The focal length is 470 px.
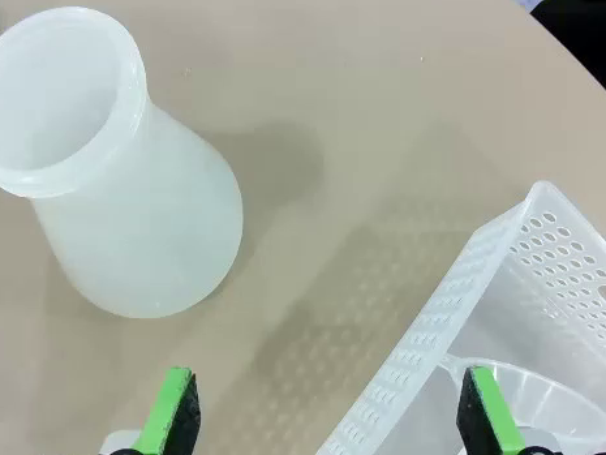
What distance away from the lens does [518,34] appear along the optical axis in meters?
0.32

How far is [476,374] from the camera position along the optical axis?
121 millimetres

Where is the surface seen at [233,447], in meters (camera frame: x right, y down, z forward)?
(-0.039, 0.122, 0.241)

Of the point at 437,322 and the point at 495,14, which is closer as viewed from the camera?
the point at 437,322

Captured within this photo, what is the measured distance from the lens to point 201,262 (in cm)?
21.2

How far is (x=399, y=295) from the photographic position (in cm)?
26.9

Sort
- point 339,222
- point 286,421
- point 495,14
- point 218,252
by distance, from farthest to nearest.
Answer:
point 495,14 → point 339,222 → point 286,421 → point 218,252

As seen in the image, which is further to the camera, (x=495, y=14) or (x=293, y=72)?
(x=495, y=14)

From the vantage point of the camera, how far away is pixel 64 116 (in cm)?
9.7

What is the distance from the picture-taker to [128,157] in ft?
0.34

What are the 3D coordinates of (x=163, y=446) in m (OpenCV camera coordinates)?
(-0.033, 0.051, 0.100)

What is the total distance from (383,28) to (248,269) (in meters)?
0.18

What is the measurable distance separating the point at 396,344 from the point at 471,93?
6.91 inches

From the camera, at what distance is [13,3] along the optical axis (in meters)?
0.26

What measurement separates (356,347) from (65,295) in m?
0.17

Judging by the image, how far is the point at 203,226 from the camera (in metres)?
0.20

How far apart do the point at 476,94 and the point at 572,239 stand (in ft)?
0.42

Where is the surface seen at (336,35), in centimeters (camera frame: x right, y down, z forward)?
(2.1, -12.6, 29.2)

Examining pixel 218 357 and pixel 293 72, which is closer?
pixel 218 357

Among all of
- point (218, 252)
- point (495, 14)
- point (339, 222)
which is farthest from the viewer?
point (495, 14)

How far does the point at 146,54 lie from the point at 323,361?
0.21m

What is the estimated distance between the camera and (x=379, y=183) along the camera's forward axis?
10.98 inches

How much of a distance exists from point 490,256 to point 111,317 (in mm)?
200
